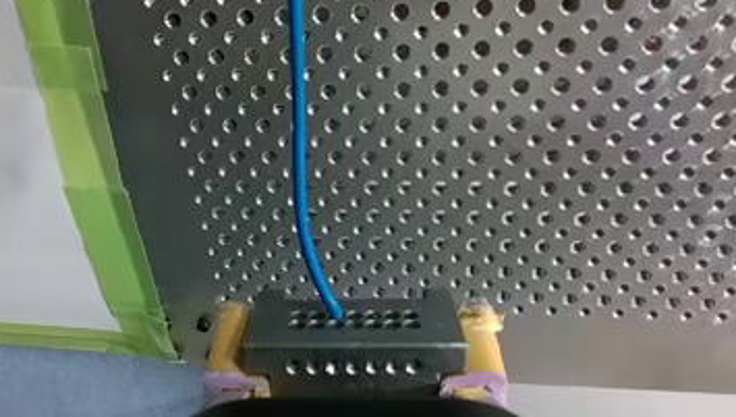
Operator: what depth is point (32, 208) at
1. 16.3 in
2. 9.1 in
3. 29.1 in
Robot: 1
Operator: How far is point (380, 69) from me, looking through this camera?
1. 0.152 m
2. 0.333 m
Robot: 2
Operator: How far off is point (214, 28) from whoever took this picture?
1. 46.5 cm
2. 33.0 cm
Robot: 2
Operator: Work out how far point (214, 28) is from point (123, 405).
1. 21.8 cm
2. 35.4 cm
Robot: 2
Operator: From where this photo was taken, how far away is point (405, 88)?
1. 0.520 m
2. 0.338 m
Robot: 2
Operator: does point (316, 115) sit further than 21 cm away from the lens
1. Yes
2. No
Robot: 1
